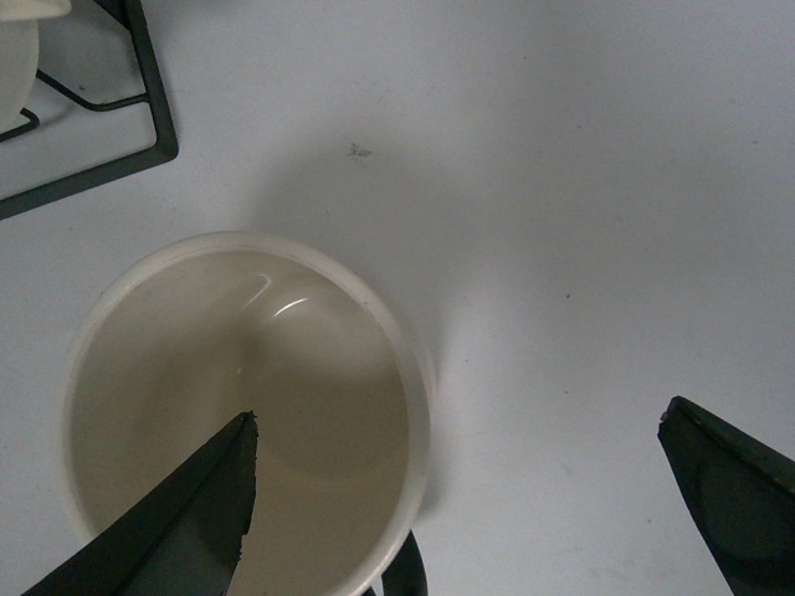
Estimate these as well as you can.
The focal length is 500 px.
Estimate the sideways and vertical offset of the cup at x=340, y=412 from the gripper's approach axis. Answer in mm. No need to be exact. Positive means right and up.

-32, -71

